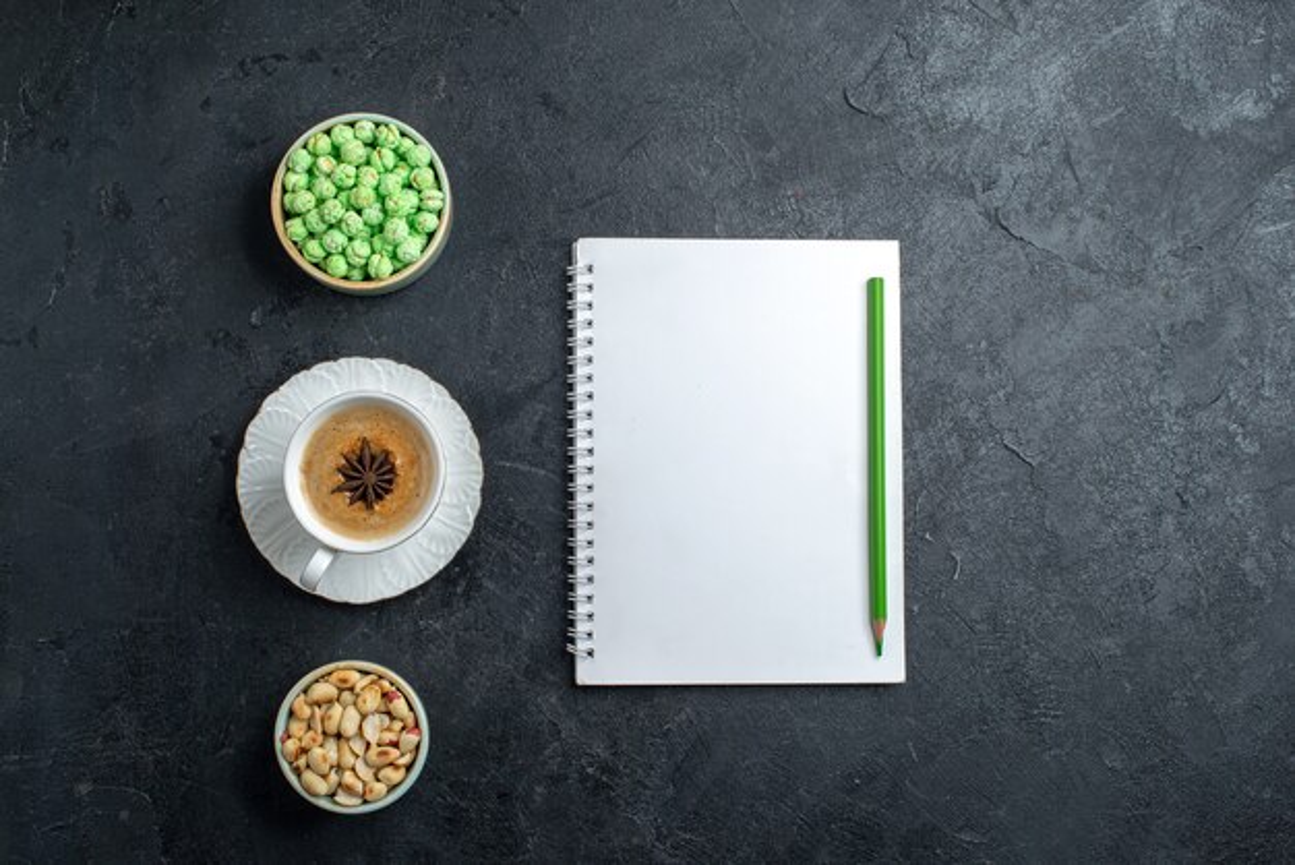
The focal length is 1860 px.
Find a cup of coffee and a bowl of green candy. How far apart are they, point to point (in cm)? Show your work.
Cup of coffee: pixel (363, 476), depth: about 83.6 cm
Bowl of green candy: pixel (363, 203), depth: about 84.1 cm
Difference across the image: about 12.4 cm
Depth difference = 84.1 - 83.6 = 0.5 cm
Straight-line distance = sqrt(difference across the image^2 + depth difference^2) = sqrt(12.4^2 + 0.5^2) = 12.4 cm
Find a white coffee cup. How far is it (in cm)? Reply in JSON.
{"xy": [313, 518], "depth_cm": 82.6}
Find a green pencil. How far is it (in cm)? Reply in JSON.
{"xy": [876, 460], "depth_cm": 87.4}
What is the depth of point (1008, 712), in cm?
88.6
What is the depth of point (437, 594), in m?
0.870
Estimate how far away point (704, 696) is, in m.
0.876
